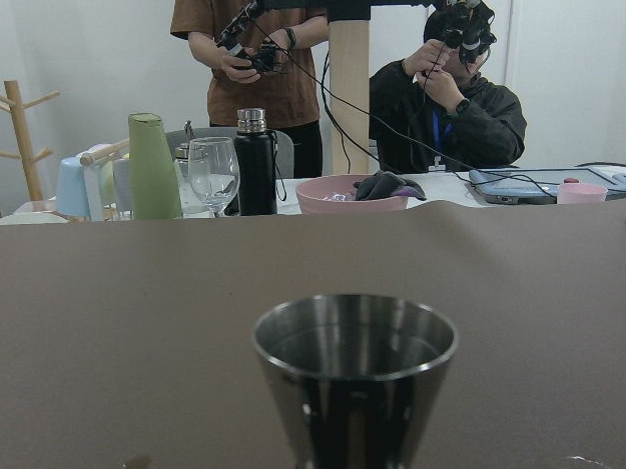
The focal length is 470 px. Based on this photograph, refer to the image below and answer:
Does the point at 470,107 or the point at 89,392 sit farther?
the point at 470,107

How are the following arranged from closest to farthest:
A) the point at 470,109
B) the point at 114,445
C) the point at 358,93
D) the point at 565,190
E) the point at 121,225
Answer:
the point at 114,445 < the point at 121,225 < the point at 565,190 < the point at 358,93 < the point at 470,109

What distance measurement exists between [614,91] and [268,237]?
8.799ft

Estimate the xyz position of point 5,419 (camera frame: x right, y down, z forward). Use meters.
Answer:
(-0.179, 0.108, 0.269)

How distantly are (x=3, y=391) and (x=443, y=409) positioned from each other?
273 millimetres

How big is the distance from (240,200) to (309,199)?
171mm

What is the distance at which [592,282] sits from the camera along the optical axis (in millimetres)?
410

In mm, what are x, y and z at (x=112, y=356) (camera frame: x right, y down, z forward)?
(-141, 86, 327)

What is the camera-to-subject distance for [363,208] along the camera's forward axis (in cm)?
70.1

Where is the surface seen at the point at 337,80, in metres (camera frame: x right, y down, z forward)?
(0.059, -0.377, 1.141)

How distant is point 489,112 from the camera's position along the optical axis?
1405mm

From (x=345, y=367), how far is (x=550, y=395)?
0.503 feet

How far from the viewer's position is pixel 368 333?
199mm

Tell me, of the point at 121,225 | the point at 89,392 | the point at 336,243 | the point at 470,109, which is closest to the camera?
the point at 89,392

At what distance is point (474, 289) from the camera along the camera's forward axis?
15.93 inches

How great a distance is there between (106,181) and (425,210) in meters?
0.525

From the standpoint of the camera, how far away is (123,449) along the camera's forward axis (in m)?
0.245

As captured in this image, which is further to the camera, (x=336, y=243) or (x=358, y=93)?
(x=358, y=93)

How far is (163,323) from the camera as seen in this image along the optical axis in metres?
0.368

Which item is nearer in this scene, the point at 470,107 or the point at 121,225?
the point at 121,225

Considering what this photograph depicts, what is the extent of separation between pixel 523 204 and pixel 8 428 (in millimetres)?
987

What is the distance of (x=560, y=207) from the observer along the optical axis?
2.045ft

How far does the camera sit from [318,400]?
0.491 feet
